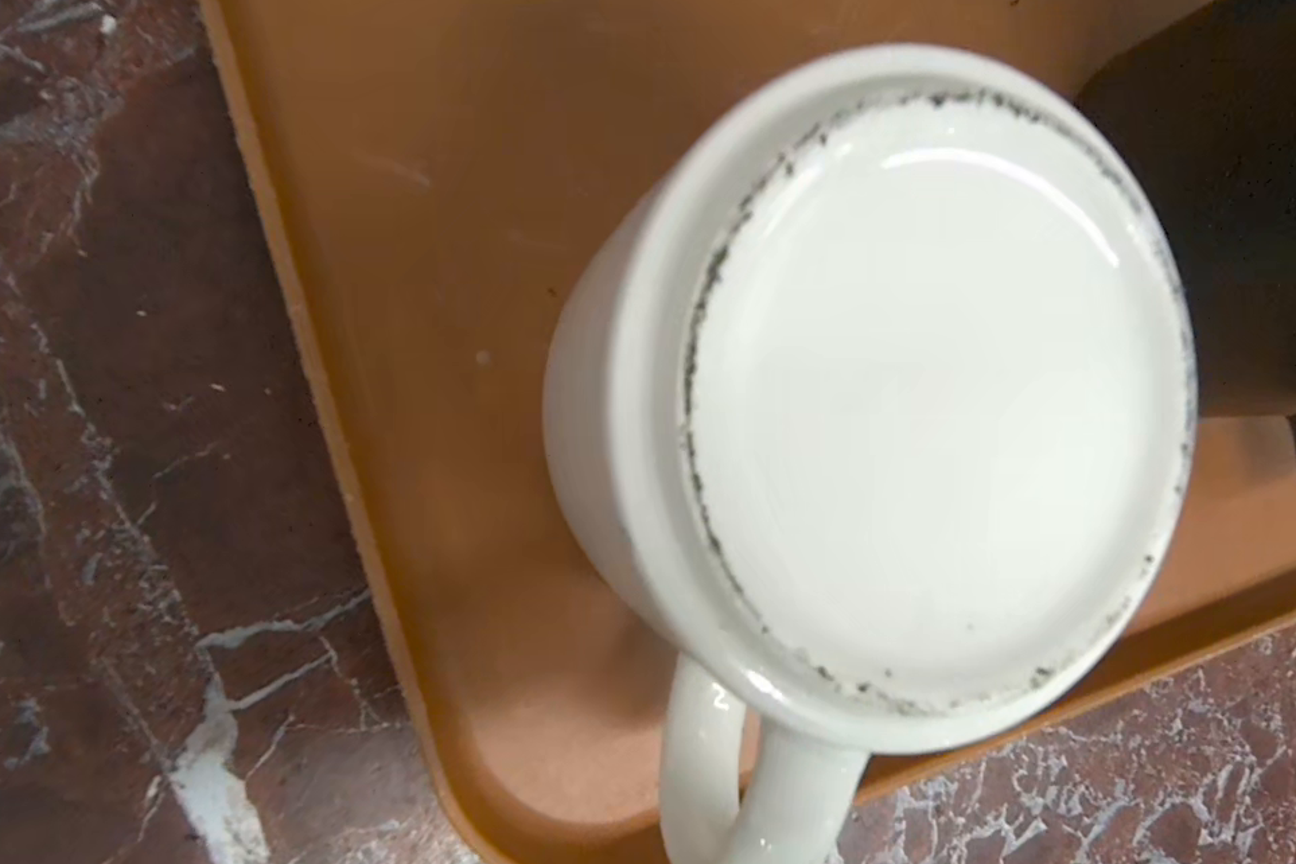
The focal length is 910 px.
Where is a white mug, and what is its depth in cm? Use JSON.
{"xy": [875, 381], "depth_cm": 10.7}
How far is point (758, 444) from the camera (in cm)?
10.3
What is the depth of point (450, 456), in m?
0.169
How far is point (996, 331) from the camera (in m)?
0.111
